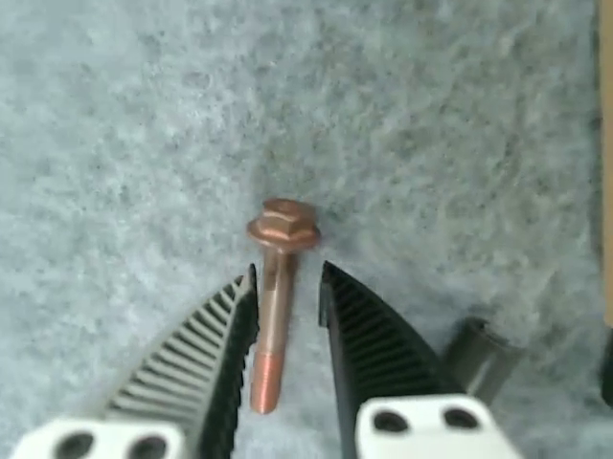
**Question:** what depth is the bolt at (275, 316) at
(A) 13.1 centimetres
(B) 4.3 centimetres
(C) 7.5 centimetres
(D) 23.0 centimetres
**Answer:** A

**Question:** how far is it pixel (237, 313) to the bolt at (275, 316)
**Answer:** 2.4 centimetres

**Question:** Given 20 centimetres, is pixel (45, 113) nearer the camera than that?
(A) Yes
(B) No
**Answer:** A

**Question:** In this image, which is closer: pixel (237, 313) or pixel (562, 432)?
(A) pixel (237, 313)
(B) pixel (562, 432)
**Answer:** A

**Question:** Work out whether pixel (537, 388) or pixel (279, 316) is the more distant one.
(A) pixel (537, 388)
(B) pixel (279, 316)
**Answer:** A

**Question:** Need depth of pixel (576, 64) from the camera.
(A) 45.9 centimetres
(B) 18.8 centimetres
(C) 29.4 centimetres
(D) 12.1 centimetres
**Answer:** D

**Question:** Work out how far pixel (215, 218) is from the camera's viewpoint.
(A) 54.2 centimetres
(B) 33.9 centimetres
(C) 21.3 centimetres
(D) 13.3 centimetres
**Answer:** D

